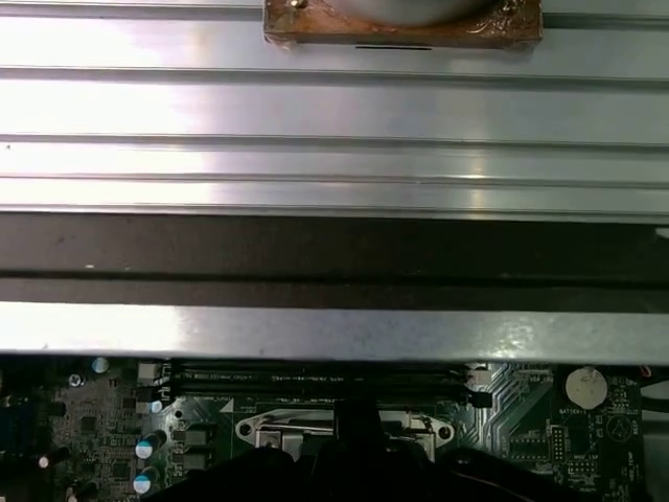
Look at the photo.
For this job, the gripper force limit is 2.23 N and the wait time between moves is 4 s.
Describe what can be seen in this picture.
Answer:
A green computer circuit board lies along the bottom, below a dark strip and a wide, ridged silver metal surface with part of a copper-coloured block at the top edge.
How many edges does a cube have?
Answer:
Twelve edges
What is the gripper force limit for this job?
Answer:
The gripper force limit is 2.23 N.
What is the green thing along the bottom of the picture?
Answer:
It is a computer motherboard.
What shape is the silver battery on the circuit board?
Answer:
Round and flat
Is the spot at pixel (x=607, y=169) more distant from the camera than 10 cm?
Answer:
yes
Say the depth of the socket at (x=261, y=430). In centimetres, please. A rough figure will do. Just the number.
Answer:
19
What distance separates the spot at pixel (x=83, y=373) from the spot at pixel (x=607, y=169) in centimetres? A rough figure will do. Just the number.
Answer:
30
